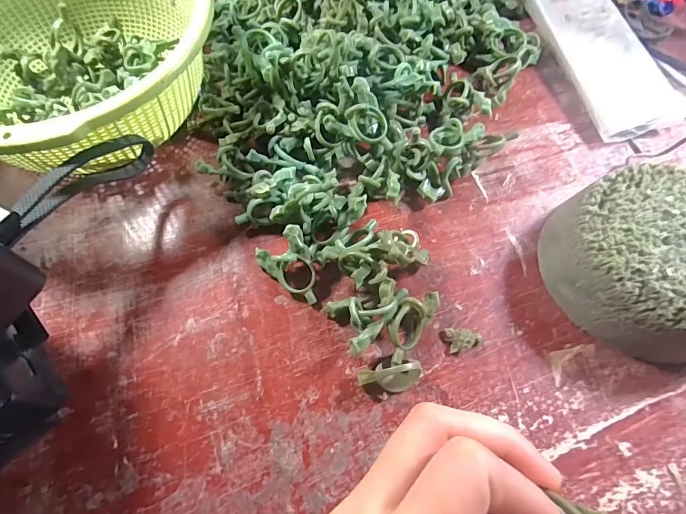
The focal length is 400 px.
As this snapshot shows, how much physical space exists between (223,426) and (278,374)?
0.129ft

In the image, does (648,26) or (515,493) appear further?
(648,26)

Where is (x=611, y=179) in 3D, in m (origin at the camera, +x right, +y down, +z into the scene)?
(0.154, -0.045, 0.242)

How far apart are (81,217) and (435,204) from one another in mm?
242

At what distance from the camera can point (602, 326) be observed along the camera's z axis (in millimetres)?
230

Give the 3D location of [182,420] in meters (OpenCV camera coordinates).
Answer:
(-0.087, 0.089, 0.211)

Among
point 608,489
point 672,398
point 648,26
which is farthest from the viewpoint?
point 648,26

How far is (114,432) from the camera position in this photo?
207mm

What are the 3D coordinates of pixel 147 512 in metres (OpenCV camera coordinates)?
(-0.098, 0.128, 0.193)

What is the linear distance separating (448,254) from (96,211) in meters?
0.238

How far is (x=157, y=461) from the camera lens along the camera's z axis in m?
0.202

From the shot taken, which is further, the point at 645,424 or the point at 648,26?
the point at 648,26

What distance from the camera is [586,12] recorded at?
0.323m

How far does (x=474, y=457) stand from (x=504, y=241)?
0.580 ft

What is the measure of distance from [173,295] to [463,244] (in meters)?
0.187

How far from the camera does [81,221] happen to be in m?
0.261

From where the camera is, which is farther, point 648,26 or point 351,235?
point 648,26

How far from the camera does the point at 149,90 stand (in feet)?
0.677

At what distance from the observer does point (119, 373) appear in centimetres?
21.9

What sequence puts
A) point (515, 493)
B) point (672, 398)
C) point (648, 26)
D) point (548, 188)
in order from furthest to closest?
point (648, 26), point (548, 188), point (672, 398), point (515, 493)

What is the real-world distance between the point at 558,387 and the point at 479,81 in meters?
0.227

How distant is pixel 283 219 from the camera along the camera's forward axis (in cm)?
24.2

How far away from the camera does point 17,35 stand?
0.294 m
